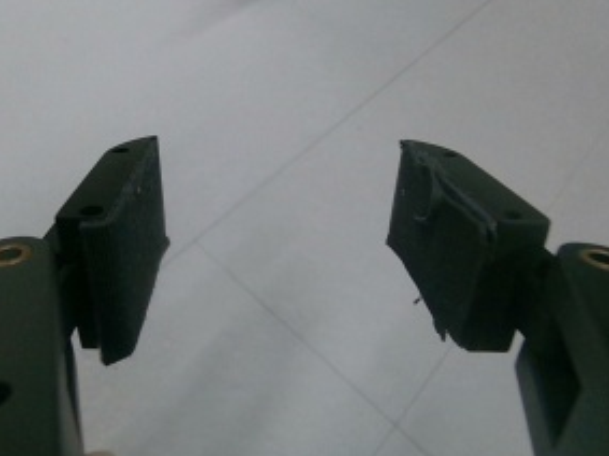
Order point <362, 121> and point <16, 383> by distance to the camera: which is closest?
point <16, 383>
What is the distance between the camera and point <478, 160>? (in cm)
approximately 21.9 cm
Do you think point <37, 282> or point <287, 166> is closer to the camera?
point <37, 282>
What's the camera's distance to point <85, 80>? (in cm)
approximately 20.6 cm
